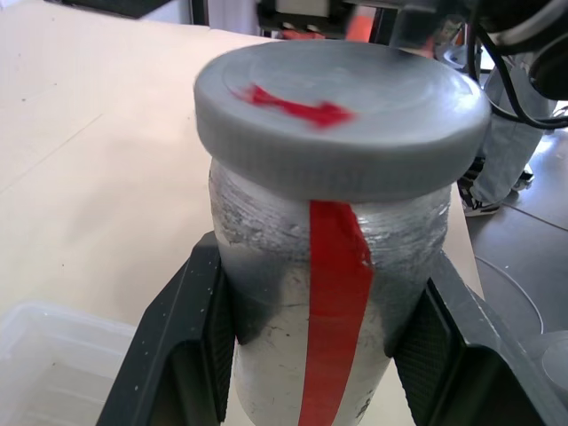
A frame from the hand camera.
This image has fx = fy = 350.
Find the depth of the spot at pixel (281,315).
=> 6.4 cm
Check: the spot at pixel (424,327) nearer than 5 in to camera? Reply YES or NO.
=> YES
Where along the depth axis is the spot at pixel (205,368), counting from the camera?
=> 6.2 cm
